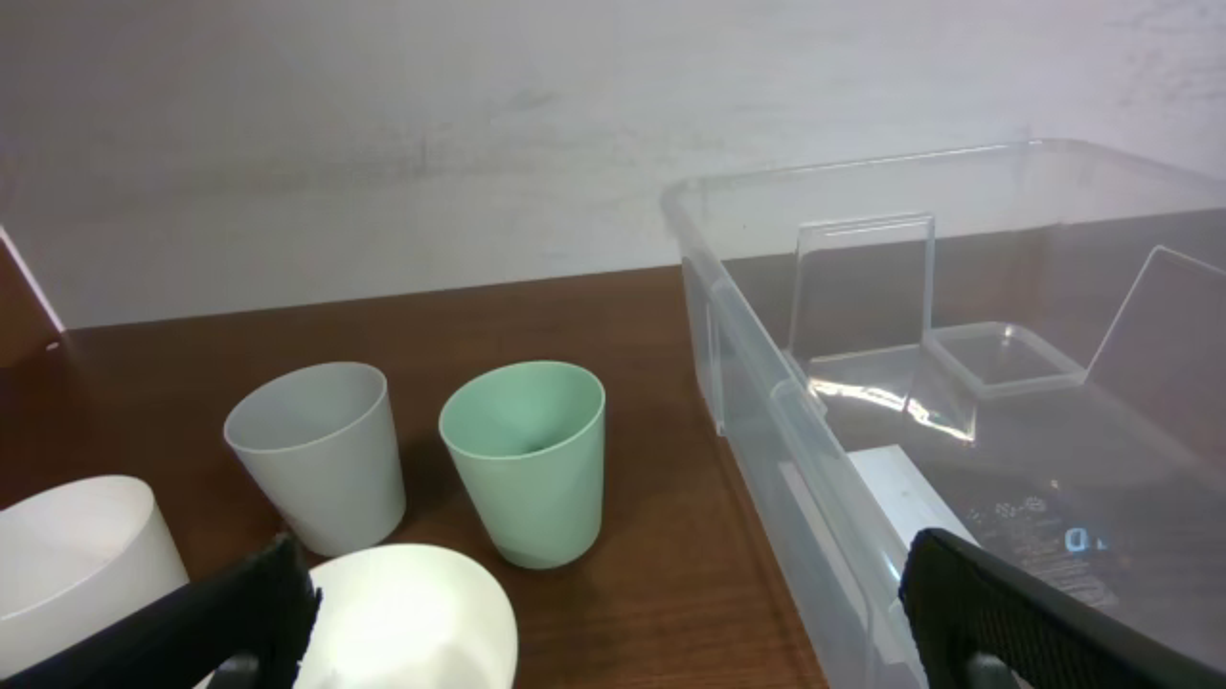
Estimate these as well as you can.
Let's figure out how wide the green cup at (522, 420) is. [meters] Close to 0.066 meters.
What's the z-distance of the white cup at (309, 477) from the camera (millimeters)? Its depth is about 290 millimeters.
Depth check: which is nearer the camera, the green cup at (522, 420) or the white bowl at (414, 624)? I'd say the white bowl.
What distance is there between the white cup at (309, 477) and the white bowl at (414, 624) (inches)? About 3.3 inches, straight-line.
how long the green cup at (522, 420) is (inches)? Somewhere around 3.9 inches.
